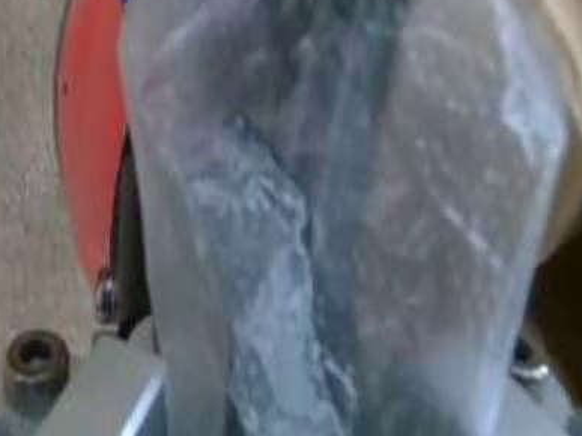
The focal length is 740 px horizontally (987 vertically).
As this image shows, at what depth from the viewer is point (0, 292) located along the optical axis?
0.370m

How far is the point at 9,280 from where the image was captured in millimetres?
372

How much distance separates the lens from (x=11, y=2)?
38.0 cm

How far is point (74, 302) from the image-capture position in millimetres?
394
